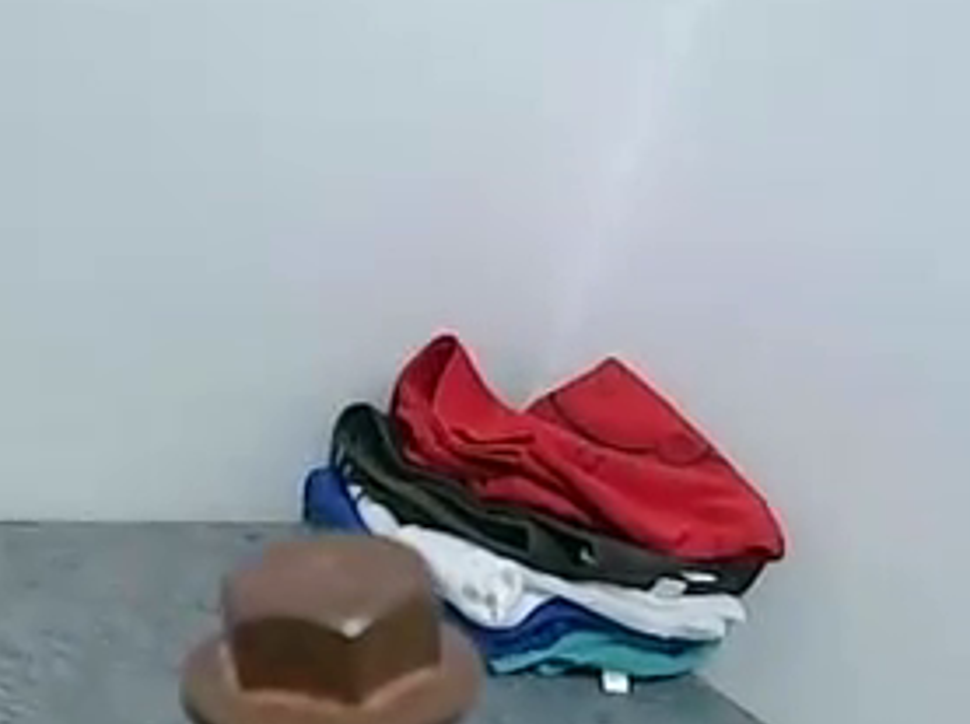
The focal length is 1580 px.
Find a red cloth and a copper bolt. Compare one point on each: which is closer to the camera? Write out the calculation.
Red cloth: at (607, 456), depth ≈ 75.6 cm
Copper bolt: at (348, 697), depth ≈ 11.4 cm
Depths: 11.4 < 75.6
Closer to the camera: copper bolt
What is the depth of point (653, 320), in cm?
80.3
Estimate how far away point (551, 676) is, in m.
0.70
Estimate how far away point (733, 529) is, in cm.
74.6
